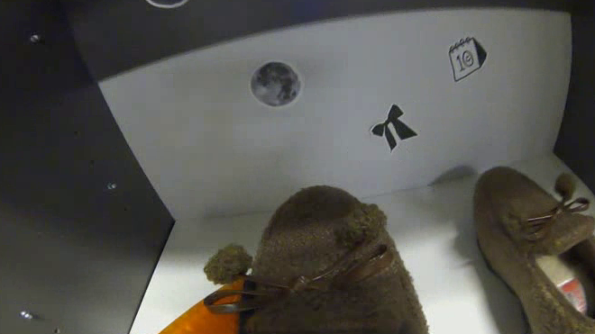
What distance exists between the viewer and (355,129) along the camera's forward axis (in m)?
0.25

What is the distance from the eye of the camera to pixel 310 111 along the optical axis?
0.24 m

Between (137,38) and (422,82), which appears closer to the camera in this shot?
(137,38)

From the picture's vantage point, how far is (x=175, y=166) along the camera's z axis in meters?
0.27

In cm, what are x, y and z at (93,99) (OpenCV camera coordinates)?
(-18.0, -6.5, 20.2)

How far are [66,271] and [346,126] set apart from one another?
26.5cm

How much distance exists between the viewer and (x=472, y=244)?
8.94 inches

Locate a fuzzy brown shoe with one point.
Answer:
(329,265)

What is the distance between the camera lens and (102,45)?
0.18 m

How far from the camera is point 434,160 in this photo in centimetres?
27.8

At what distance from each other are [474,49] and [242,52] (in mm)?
205

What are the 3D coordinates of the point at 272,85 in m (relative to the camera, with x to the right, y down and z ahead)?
(-0.019, -0.074, 0.222)

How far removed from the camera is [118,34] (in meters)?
0.18

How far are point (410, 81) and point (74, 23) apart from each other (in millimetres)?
301

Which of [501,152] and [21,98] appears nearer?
[21,98]

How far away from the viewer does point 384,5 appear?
18.1 cm

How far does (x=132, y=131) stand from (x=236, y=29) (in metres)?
0.15

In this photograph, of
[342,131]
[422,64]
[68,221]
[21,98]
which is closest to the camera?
[21,98]
